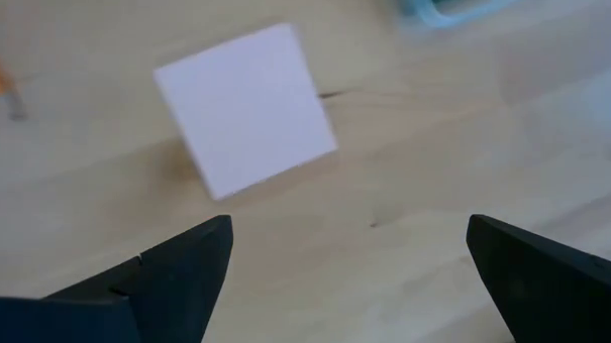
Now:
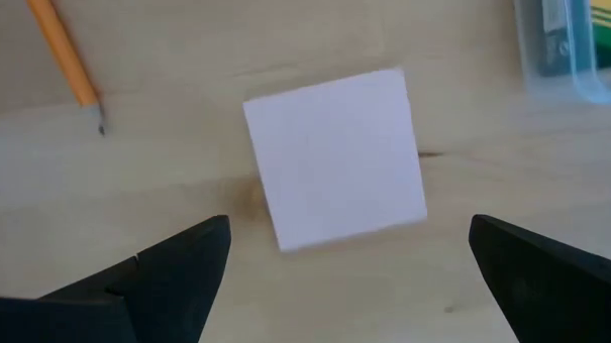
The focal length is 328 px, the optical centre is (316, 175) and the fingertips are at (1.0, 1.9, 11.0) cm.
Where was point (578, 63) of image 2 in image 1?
out of view
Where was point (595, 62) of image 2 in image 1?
out of view
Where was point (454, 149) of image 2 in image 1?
[351, 87]
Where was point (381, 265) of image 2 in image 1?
[307, 198]
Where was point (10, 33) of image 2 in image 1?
out of view
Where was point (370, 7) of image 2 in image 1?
out of view
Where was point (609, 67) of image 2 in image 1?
out of view
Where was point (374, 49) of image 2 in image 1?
[263, 9]
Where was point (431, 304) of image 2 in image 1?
[357, 224]
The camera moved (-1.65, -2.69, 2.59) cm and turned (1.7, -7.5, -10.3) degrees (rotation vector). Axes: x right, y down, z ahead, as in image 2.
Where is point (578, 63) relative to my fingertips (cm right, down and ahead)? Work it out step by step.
Match in image 1: out of view, so can't triangulate
Depth by eye ~ 13.0 cm
Right of the camera = (x - centre x) * depth / focal length = (578 - 316) * 13.0 / 328 = 10.4 cm
Down from the camera = (y - centre y) * depth / focal length = (63 - 175) * 13.0 / 328 = -4.4 cm
From the fingertips = (right, down, depth) - fingertips = (10.4, -4.4, 13.0) - (1.0, 1.9, 11.0) = (9.4, -6.3, 2.0) cm
Between the fingers? no
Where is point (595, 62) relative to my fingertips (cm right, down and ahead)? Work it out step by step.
Match in image 1: out of view, so can't triangulate
Depth by eye ~ 12.9 cm
Right of the camera = (x - centre x) * depth / focal length = (595 - 316) * 12.9 / 328 = 11.0 cm
Down from the camera = (y - centre y) * depth / focal length = (62 - 175) * 12.9 / 328 = -4.4 cm
From the fingertips = (right, down, depth) - fingertips = (11.0, -4.4, 12.9) - (1.0, 1.9, 11.0) = (10.0, -6.3, 1.9) cm
Between the fingers? no
